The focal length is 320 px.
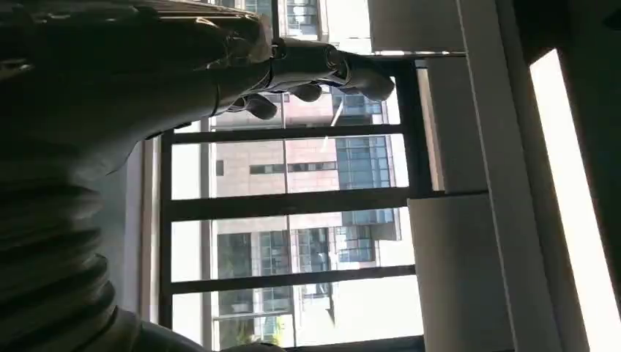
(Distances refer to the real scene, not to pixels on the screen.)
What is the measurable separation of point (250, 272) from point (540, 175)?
221.4 centimetres

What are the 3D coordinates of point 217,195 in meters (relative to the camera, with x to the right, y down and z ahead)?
(-0.766, 0.145, 2.468)

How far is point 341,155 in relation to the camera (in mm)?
2575

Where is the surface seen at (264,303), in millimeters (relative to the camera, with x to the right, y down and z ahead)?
(-374, 942, 2320)

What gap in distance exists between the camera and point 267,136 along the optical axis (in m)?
2.546

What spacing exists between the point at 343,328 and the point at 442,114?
180.5 centimetres

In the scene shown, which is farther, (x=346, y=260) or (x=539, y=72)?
(x=346, y=260)

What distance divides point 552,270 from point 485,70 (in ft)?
5.039

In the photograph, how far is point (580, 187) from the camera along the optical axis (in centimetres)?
137.9

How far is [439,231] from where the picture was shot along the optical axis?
228.0cm

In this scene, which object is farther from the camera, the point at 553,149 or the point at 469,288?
the point at 469,288

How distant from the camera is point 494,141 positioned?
7.645 feet

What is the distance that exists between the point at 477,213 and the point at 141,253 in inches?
93.62

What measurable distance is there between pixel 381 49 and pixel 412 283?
1832 millimetres

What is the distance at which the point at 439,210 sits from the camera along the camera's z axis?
2.318 meters

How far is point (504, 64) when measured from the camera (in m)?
2.431

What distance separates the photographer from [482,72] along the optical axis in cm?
241.5

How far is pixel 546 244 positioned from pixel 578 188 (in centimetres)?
98.8

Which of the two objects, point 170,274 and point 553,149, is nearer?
point 553,149

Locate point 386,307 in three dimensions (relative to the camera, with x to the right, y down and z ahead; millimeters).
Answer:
(530, 973, 2327)

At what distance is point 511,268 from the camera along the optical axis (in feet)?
7.081
